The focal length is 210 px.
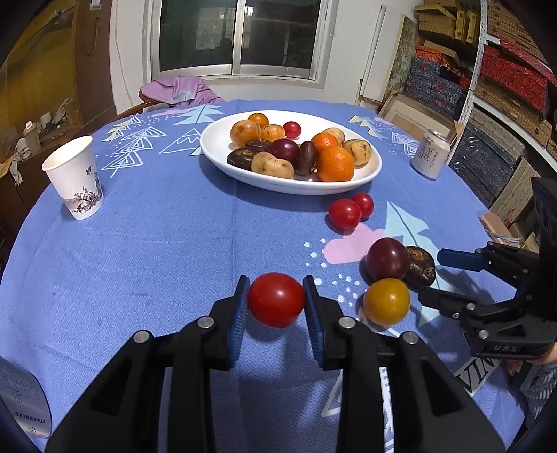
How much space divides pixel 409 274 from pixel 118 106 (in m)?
1.586

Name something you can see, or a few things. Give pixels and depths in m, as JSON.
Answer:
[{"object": "blue tablecloth", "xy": [146, 251], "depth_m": 0.168}, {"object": "red tomato", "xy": [276, 304], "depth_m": 0.099}]

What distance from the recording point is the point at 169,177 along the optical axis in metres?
0.246

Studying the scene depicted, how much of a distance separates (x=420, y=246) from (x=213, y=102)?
0.945m

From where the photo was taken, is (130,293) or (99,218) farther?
(99,218)

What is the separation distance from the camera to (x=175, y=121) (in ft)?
1.249

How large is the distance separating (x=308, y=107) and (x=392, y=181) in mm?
347

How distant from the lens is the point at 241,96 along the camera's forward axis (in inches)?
45.67

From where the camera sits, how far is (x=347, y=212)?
0.195 m

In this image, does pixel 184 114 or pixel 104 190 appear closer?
pixel 104 190

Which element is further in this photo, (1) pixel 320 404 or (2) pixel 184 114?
(2) pixel 184 114

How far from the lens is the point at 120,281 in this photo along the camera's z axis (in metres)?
0.143

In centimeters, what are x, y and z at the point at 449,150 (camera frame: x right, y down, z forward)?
(33.4, -15.2, 28.8)

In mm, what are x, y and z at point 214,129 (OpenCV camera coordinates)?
(-94, -155, 295)

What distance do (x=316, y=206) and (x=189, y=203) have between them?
0.138m

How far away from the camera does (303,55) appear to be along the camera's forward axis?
1109 mm

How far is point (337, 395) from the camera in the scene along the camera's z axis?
0.348ft

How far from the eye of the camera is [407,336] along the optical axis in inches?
2.45
